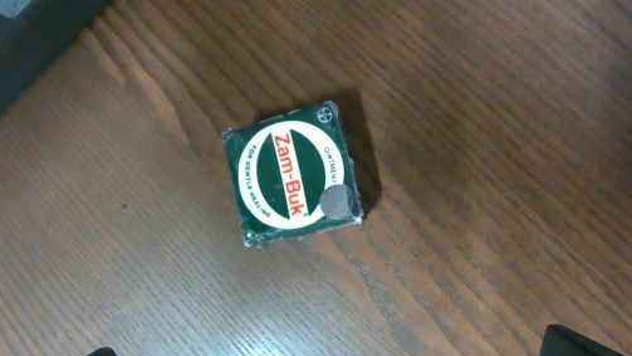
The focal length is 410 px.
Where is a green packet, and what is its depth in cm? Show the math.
Pixel: (290, 164)
Edges: (234, 187), (351, 160)
Apparent size = √((351 - 234)² + (187 - 160)²) = 120 px
True size ≈ 6.3 cm
Distance = focal length · true size / apparent size = 410 · 6.3 / 120 = 21.5 cm
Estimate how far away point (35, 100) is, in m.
0.267
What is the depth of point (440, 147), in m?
0.220
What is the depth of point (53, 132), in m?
0.263
